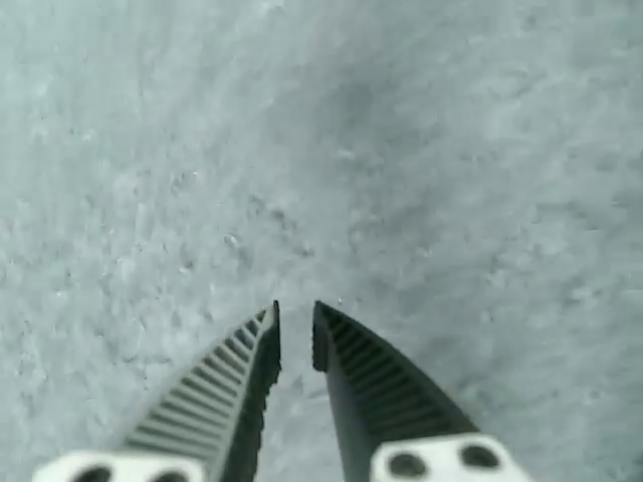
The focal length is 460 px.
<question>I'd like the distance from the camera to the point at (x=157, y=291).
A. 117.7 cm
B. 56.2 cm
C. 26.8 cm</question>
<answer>C</answer>
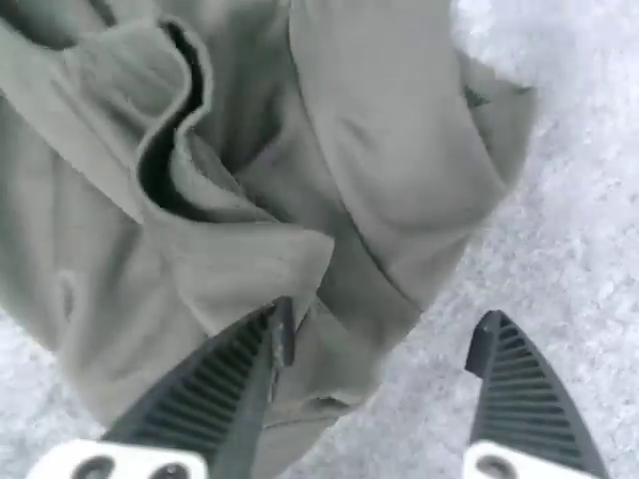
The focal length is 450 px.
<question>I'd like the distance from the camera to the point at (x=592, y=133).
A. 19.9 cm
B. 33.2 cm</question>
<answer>A</answer>
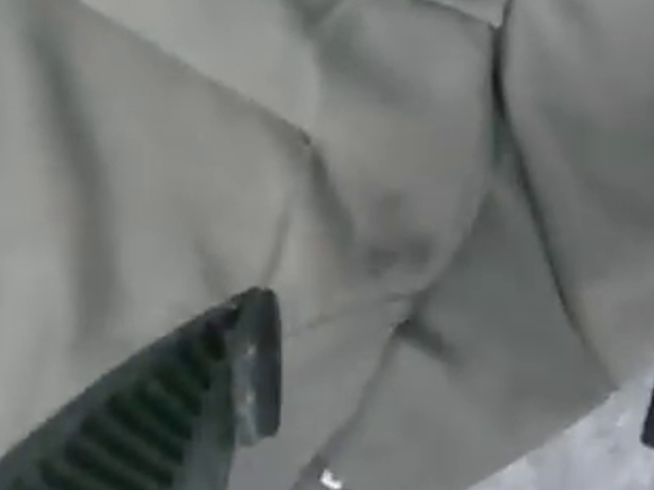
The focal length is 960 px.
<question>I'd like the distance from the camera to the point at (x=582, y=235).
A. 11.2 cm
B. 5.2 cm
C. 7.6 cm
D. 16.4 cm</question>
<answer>D</answer>
